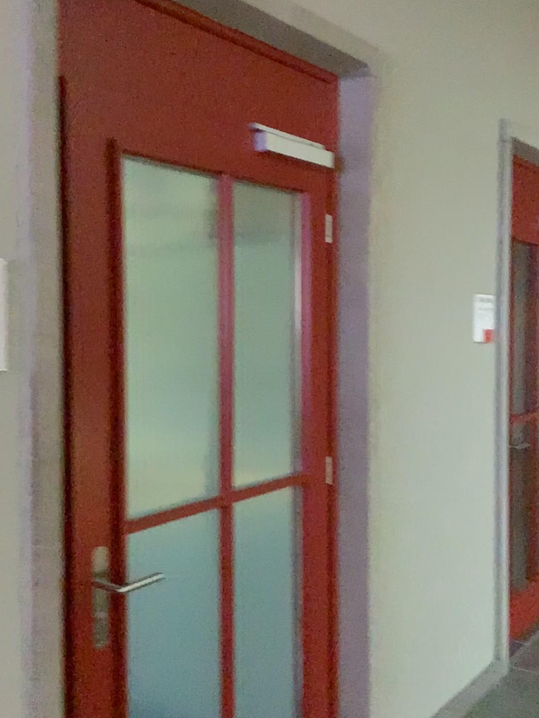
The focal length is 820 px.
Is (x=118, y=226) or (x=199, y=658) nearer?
(x=118, y=226)

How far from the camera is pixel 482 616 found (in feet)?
11.7

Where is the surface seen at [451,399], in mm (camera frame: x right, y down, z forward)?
(727, 163, 3276)

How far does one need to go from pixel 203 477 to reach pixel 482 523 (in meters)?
1.79

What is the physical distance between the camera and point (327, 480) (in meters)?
2.69

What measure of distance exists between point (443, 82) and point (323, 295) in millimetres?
1073

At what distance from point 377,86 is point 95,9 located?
1136mm

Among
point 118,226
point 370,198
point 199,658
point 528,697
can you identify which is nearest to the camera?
point 118,226

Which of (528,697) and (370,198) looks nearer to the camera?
(370,198)

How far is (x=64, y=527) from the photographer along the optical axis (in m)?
1.71

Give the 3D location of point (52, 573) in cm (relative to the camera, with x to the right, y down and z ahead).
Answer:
(-43, 43, 166)

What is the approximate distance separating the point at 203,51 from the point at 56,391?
1018 millimetres

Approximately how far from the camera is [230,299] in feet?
7.24

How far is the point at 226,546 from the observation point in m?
2.22

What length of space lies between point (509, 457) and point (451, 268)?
1.20 m

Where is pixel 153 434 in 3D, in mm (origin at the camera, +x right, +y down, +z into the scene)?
(-294, 191, 2091)

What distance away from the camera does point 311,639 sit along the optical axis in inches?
109

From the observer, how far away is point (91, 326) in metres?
1.82

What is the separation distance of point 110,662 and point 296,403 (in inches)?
44.6

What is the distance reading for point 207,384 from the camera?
7.12ft

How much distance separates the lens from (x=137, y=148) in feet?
6.29

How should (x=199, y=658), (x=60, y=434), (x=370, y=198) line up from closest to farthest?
1. (x=60, y=434)
2. (x=199, y=658)
3. (x=370, y=198)
